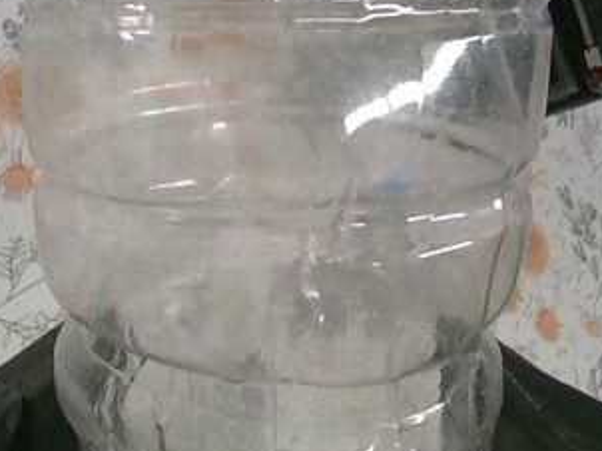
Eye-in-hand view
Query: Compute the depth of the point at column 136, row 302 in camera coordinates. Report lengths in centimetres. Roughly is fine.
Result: about 8 cm
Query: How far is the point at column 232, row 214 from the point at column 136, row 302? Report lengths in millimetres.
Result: about 14 mm
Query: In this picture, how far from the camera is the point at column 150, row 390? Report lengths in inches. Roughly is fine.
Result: about 3 in
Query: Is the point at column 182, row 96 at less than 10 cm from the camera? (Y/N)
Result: Y
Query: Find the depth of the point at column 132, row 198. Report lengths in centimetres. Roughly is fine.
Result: about 8 cm
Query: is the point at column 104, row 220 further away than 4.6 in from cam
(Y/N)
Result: N
